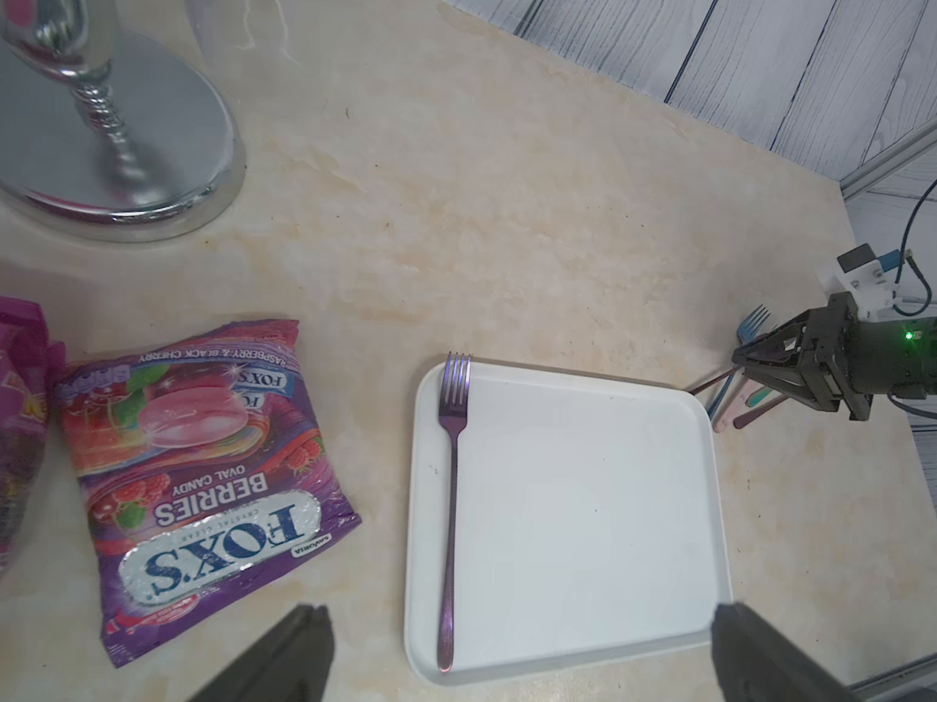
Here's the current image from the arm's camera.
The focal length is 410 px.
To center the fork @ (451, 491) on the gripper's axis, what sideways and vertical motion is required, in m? Left: 0.041 m, down: 0.119 m.
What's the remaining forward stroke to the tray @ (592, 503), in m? 0.211 m.
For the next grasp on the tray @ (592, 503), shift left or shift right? Right.
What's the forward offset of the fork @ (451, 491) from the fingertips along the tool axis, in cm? 17.7 cm.
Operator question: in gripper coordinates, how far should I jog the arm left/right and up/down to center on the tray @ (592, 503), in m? Right: 0.075 m, down: 0.160 m.
